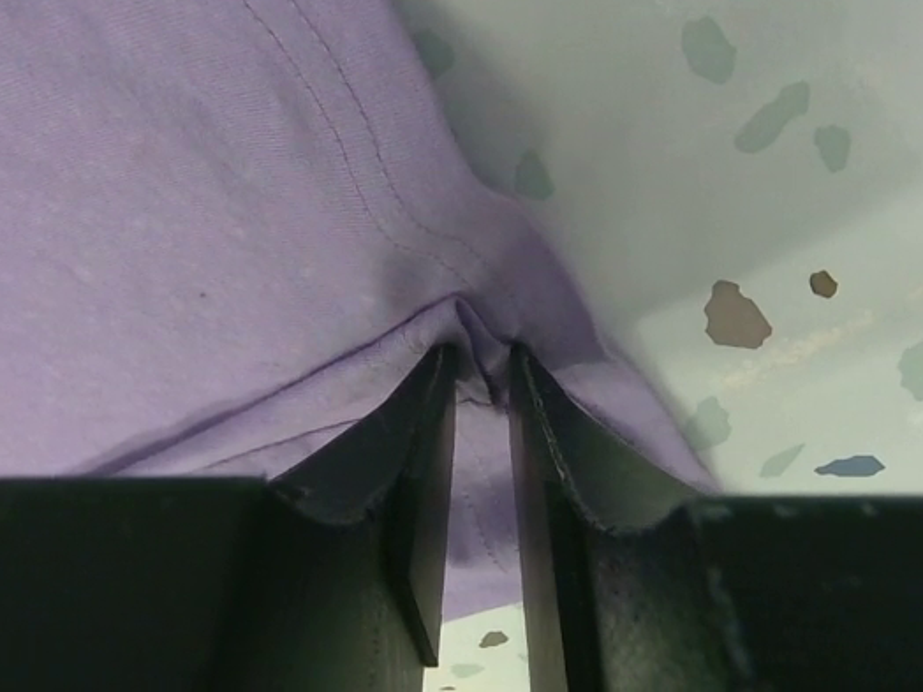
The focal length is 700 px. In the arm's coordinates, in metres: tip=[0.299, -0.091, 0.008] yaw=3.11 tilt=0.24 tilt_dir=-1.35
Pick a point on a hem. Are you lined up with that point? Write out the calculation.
Hem: pixel (317, 73)
Spot straight below the gripper: (479, 360)
Offset right in the picture ≈ -0.025 m
Offset up in the picture ≈ 0.063 m
Picture right, in the arm's axes = (cos(yaw), sin(yaw)) = (cos(3.11), sin(3.11)) = (-1.000, 0.032)
Picture up, in the arm's axes = (-sin(yaw), cos(yaw)) = (-0.032, -1.000)
Move = offset right × picture right + offset up × picture up = -0.025 × (-1.000, 0.032) + 0.063 × (-0.032, -1.000) = (0.023, -0.064) m
New position = tip + move = (0.299, -0.091) + (0.023, -0.064) = (0.322, -0.155) m
Distance to move = √(0.023² + (-0.064)²) = 0.068 m
Lined up (within 0.02 m)? 0.068 ≥ 0.02, so no
